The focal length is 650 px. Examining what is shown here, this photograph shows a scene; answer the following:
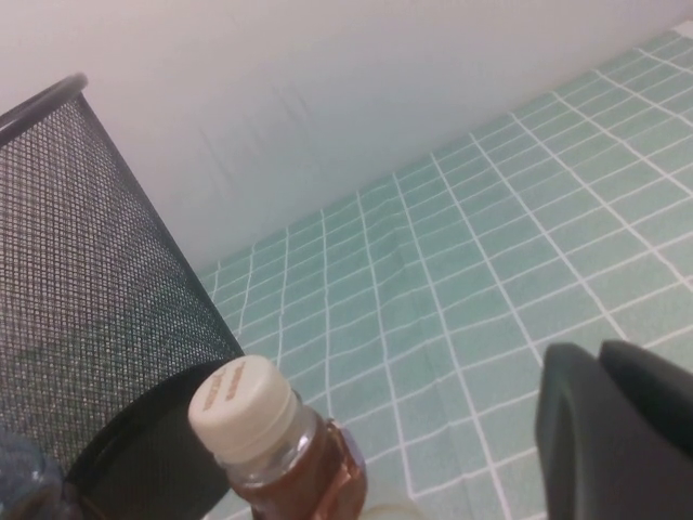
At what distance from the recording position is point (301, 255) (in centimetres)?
71.0

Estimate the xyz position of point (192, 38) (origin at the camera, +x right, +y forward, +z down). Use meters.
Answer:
(-0.152, 0.665, -0.237)

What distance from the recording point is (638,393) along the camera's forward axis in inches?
3.77

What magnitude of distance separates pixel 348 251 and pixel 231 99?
0.209 meters

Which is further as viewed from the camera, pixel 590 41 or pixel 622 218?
pixel 590 41

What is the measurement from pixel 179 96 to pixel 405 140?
24.9cm

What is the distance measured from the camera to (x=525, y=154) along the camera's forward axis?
649 mm

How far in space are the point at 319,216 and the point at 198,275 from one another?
6.60 inches

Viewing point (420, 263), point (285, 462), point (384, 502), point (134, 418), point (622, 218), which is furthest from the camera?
point (420, 263)

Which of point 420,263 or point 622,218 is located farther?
point 420,263

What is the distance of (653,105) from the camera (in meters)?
0.606

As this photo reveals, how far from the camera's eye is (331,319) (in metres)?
0.570

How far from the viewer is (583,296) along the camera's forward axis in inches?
17.24

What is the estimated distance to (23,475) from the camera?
0.311m

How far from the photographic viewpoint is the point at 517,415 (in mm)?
381

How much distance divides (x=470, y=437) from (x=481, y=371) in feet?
0.178

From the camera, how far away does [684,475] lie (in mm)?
75

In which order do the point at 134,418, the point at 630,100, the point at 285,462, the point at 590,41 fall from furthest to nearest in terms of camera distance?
the point at 590,41
the point at 630,100
the point at 134,418
the point at 285,462

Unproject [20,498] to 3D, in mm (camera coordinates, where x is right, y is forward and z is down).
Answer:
(-150, 307, 105)

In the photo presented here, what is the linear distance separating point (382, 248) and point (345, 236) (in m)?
0.074

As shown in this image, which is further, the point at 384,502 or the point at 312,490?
the point at 384,502

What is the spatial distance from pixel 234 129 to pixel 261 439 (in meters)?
0.563

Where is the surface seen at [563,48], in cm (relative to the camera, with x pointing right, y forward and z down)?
(23.1, 69.7, -23.7)
